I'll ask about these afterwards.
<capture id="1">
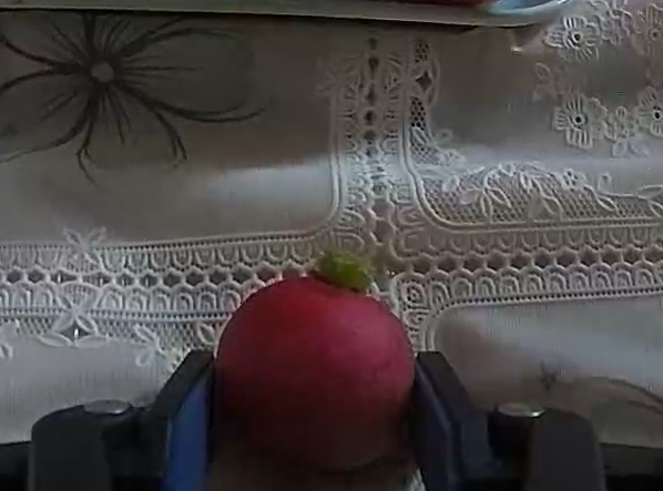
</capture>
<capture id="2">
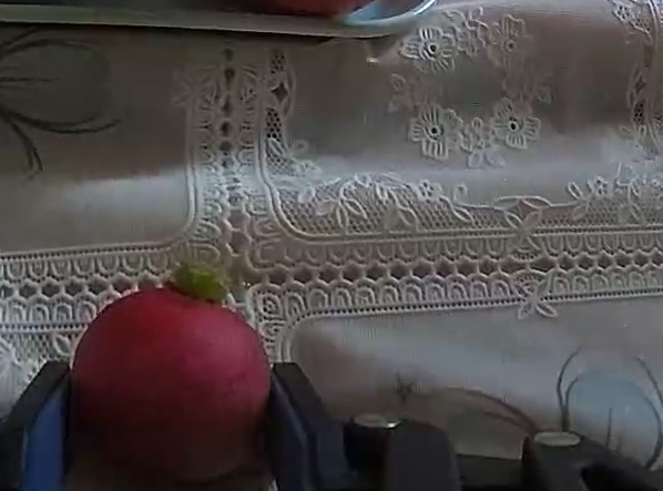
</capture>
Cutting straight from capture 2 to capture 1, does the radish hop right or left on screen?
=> right
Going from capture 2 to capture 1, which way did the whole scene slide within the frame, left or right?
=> right
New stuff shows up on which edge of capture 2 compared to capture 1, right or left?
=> right
